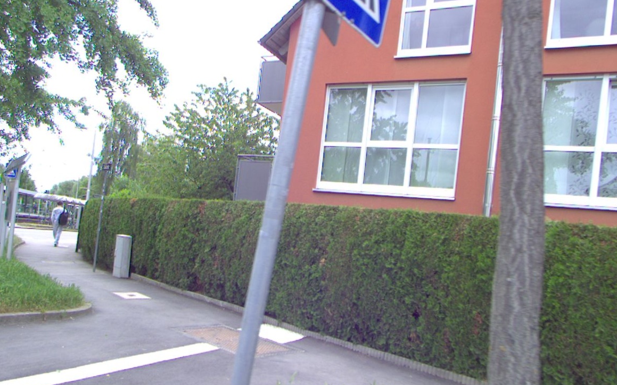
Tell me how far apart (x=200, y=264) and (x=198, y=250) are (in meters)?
0.25

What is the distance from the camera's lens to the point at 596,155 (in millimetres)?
9392

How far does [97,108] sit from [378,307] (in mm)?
16814

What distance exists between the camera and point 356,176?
453 inches

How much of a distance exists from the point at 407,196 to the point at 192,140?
17537mm

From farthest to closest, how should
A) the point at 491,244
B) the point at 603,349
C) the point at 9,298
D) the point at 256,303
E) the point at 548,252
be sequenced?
the point at 256,303, the point at 9,298, the point at 491,244, the point at 603,349, the point at 548,252

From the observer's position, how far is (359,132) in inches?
455

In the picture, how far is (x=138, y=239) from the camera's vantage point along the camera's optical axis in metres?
12.0

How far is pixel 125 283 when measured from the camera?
36.4 ft

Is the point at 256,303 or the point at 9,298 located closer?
the point at 9,298

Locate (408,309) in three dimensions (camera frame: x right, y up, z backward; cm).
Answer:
(119, -136, -632)

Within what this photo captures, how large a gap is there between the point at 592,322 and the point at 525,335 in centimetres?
348

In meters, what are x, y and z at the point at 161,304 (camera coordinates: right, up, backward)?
(-2.51, -1.84, -8.72)

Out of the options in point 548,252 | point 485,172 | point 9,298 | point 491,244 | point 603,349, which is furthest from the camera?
point 485,172

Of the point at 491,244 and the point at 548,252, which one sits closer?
the point at 548,252

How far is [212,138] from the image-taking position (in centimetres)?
2605

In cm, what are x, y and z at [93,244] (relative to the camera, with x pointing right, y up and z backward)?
(-632, -148, -1501)

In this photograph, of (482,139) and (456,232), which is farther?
(482,139)

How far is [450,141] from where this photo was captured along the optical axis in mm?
10772

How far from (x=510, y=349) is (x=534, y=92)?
413cm

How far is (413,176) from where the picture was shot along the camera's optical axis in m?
11.0

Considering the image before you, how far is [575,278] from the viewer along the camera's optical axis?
17.1 feet

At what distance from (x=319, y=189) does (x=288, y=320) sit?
14.0ft
